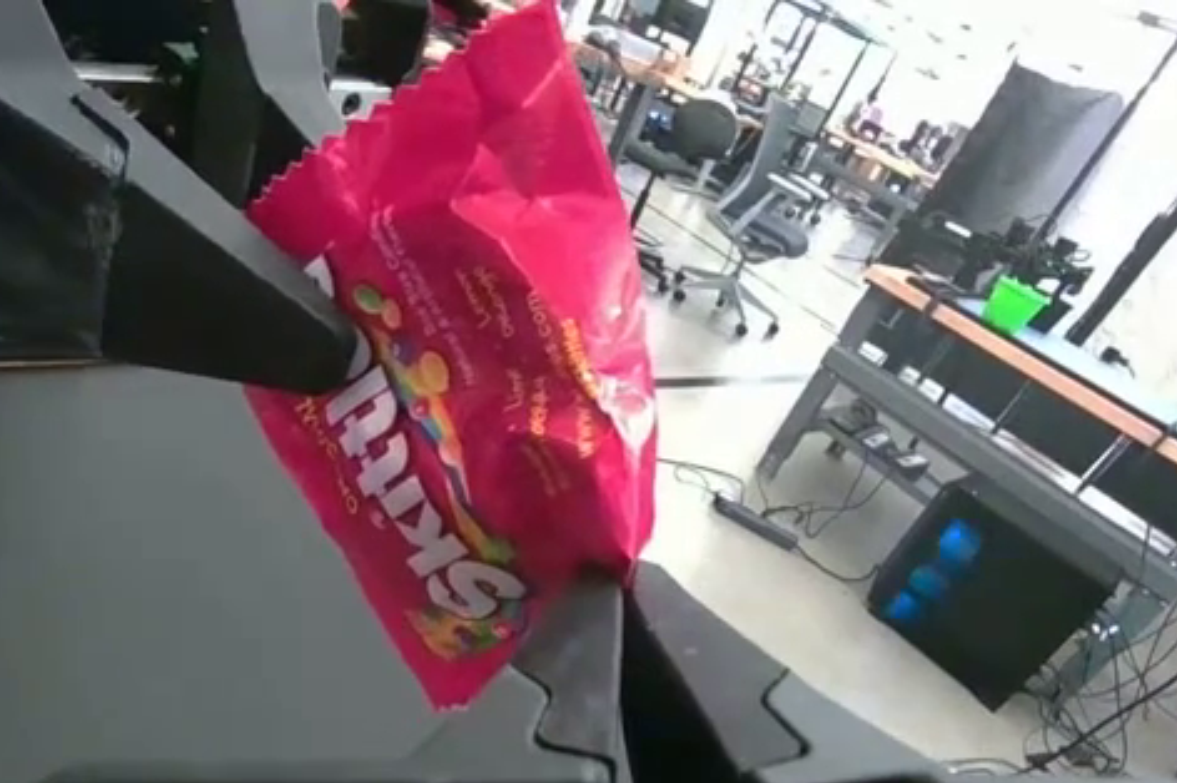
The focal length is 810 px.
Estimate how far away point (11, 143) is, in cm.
10.6
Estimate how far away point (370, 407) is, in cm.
11.5
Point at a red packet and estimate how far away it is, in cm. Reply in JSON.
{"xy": [472, 460], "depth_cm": 10.9}
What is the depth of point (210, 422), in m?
0.590
